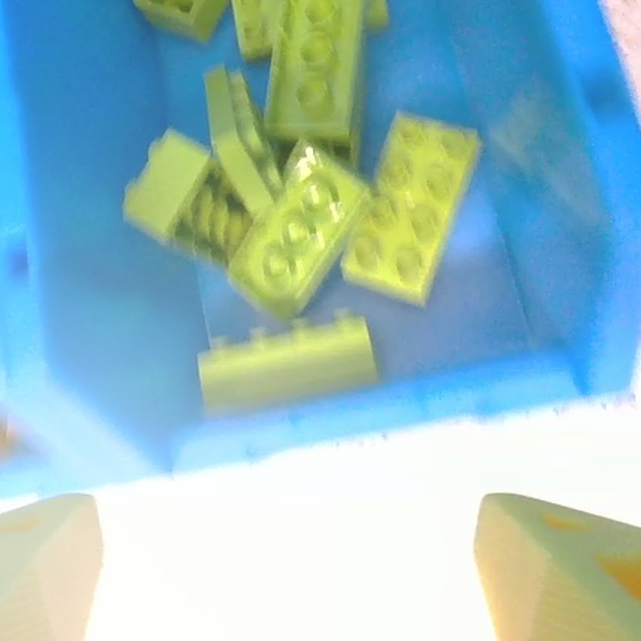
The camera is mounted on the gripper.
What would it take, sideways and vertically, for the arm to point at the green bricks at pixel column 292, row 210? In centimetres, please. right by 0.3 centimeters; up by 0.7 centimeters
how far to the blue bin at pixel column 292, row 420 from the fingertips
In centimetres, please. 9.1 centimeters
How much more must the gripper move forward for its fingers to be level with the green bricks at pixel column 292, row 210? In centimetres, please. 14.3 centimeters
